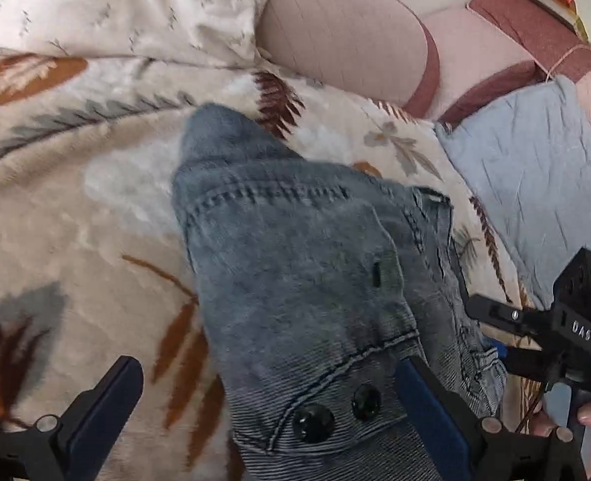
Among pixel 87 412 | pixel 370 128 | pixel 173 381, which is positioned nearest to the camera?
pixel 87 412

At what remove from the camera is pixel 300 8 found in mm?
333

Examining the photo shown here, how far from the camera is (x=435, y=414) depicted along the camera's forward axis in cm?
7.3

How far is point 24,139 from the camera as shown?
0.428 feet

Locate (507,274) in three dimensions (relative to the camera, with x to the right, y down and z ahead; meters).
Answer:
(0.339, 0.044, 0.400)

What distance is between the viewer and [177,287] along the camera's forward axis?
0.473 feet

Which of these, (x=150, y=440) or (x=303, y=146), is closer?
(x=150, y=440)

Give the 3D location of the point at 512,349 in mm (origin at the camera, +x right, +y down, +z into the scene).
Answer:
(203, 92, 216)

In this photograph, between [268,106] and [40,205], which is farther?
[268,106]

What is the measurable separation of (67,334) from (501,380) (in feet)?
0.915

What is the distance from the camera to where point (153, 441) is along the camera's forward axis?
9.6cm

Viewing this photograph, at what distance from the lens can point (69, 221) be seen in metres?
0.127

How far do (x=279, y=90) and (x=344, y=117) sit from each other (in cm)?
9.6

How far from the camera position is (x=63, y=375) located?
3.54 inches

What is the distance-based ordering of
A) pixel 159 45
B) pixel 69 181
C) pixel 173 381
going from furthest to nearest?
pixel 159 45 > pixel 69 181 > pixel 173 381

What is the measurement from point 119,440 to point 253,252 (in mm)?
97

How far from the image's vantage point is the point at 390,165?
34.6 cm

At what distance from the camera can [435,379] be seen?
0.283 ft

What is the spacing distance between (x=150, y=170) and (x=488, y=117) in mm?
613

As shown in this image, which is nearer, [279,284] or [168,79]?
[279,284]

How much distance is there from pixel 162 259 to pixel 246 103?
7.23 inches

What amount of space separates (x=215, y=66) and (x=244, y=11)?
0.070 metres

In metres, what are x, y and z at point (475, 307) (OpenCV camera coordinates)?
(0.126, 0.043, 0.182)
